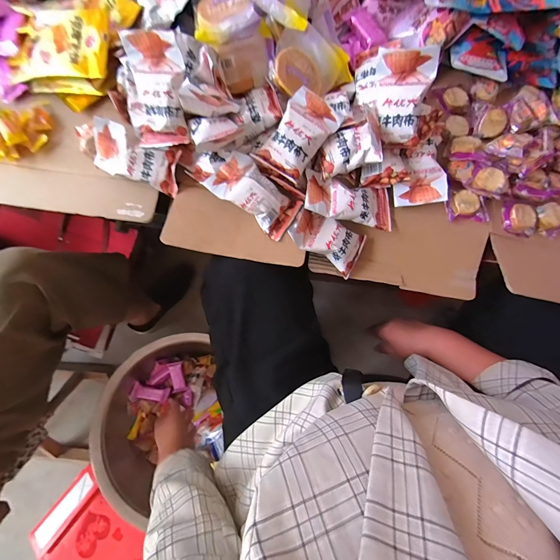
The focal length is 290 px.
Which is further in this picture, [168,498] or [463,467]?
[168,498]

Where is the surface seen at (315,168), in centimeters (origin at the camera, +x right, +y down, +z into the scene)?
(5.6, -17.5, 46.3)

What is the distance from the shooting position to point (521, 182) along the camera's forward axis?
447 millimetres

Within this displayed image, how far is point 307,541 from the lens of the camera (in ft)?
0.61

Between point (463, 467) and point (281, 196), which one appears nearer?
point (463, 467)

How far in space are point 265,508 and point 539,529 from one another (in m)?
0.17

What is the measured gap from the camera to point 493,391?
1.324 ft

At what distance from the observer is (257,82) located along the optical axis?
0.47 m

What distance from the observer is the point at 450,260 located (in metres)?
0.48

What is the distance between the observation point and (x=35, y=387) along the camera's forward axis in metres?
0.55

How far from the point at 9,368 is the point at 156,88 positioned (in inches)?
20.25

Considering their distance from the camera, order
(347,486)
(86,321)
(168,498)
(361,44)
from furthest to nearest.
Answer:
(86,321) → (361,44) → (168,498) → (347,486)

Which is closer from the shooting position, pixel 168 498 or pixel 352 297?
pixel 168 498

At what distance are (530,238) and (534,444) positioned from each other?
40.4cm

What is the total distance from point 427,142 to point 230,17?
0.34 m

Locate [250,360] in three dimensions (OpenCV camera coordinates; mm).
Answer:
(-42, 115, 420)

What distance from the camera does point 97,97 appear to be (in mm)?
501

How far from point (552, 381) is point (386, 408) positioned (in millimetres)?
291

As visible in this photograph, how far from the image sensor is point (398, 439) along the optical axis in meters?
0.23

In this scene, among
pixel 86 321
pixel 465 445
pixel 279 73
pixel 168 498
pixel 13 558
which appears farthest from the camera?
pixel 13 558

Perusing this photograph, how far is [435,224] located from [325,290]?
459mm

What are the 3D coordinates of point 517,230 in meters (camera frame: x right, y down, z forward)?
(0.376, -0.078, 0.468)

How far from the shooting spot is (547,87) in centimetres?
50.1
